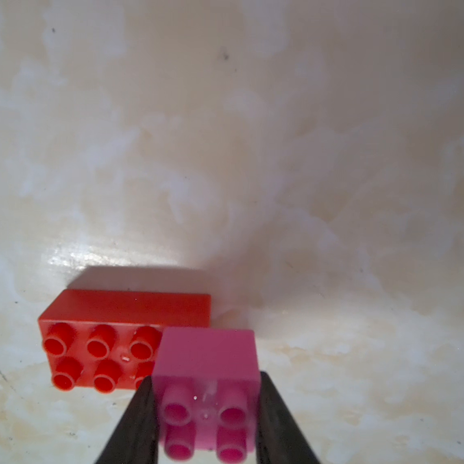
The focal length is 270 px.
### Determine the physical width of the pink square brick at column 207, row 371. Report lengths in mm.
30

